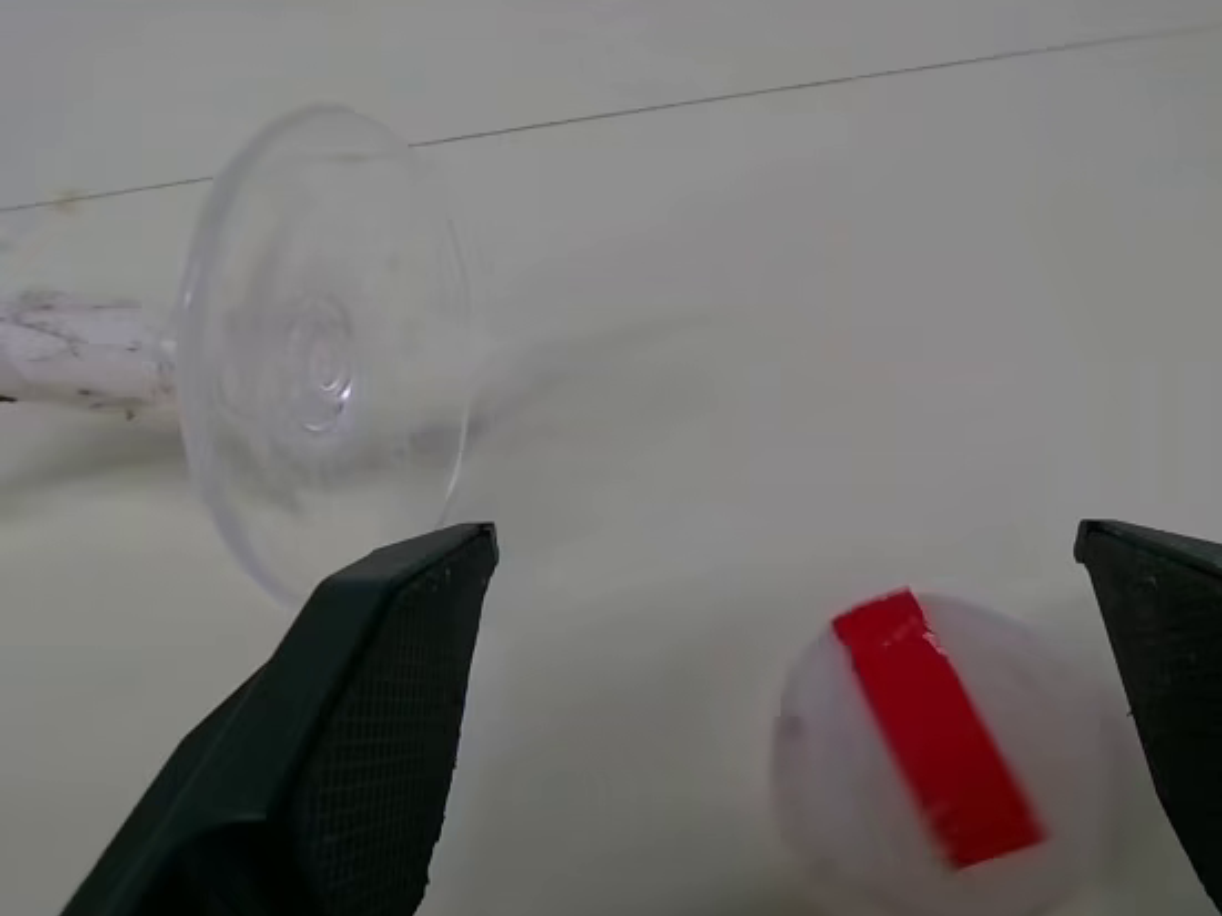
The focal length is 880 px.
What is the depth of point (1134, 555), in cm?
9.0
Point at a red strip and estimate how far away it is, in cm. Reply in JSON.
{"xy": [941, 752], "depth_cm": 9.8}
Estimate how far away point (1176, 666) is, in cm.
8.2
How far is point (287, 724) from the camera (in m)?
0.060
